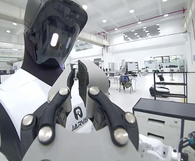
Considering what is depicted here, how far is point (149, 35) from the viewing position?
6.98 m

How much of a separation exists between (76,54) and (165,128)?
271.32 inches

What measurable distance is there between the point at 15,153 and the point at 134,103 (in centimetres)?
360.4

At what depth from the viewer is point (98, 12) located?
5.55 metres

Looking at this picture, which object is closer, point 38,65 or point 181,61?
point 38,65

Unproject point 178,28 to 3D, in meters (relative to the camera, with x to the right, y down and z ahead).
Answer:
(5.082, -3.186, 6.247)

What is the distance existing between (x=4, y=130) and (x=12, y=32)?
769.7 centimetres

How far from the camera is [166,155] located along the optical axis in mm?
478

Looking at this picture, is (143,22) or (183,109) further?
(143,22)

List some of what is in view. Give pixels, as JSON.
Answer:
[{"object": "small threaded bolt", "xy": [75, 74]}]

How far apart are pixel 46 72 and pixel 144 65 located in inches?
294.01

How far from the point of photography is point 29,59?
28.4 cm

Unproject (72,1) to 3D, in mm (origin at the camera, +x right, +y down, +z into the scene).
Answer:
(-64, -201, 224)

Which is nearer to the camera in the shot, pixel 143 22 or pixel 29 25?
pixel 29 25

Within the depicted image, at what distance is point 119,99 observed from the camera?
4036 mm

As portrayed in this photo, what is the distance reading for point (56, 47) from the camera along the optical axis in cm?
28.2

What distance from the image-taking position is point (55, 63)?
316 millimetres

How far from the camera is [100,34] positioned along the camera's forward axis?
7.67 meters
